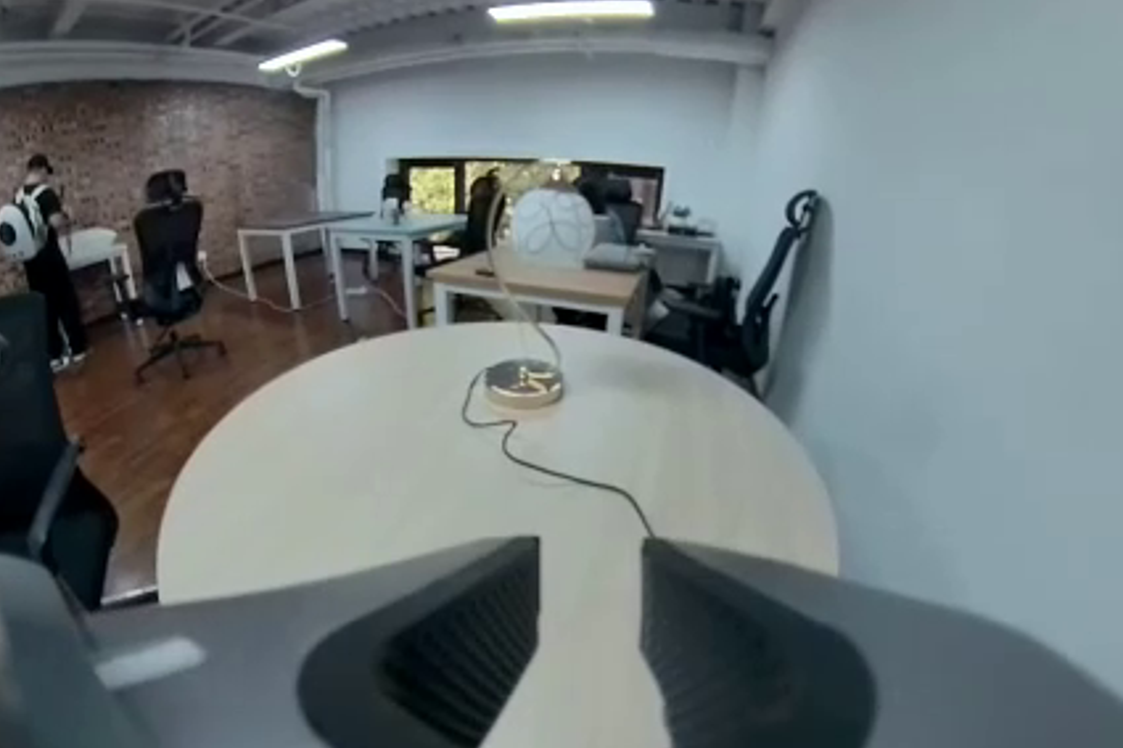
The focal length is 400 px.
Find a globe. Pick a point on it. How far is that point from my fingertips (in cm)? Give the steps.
Where the fingertips would meet: at (560, 545), depth ≈ 10.7 cm
Globe: at (548, 223), depth ≈ 54.0 cm
Ahead = object depth - fingertip depth = 54.0 - 10.7 = 43.3 cm
Right of the fingertips ≈ -4.5 cm
Down from the fingertips ≈ -24.0 cm
Distance = √(ahead² + right² + down²) = √(43.3² + (-4.5)² + (-24.0)²) = 49.7 cm
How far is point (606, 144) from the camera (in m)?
3.702
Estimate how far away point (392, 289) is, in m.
3.803
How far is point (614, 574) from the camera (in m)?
0.385
